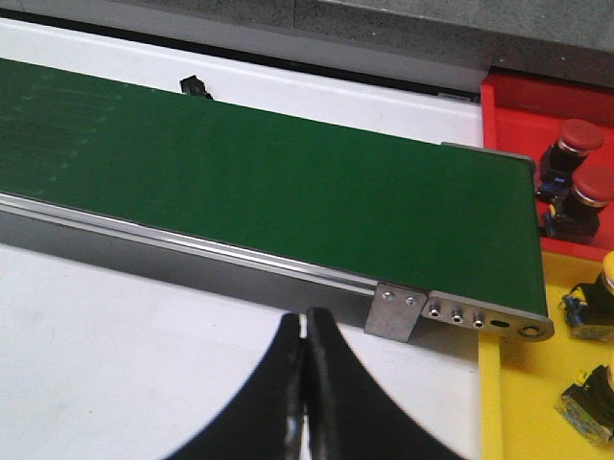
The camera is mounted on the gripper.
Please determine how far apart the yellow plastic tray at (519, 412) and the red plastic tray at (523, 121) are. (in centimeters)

about 34.0 cm

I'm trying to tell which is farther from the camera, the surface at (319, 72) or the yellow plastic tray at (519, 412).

the surface at (319, 72)

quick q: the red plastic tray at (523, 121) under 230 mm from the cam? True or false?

false

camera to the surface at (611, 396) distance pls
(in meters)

about 0.295 m

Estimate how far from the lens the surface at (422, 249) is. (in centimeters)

about 33.2 cm

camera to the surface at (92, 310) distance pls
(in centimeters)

about 36.3 cm

